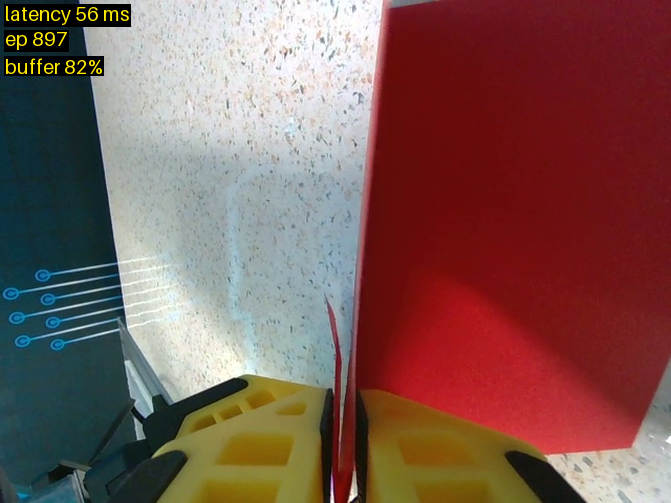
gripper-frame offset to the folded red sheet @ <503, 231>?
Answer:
Reaching the folded red sheet @ <503, 231> means the fingers travel 39 millimetres right, 33 millimetres up and 25 millimetres forward.
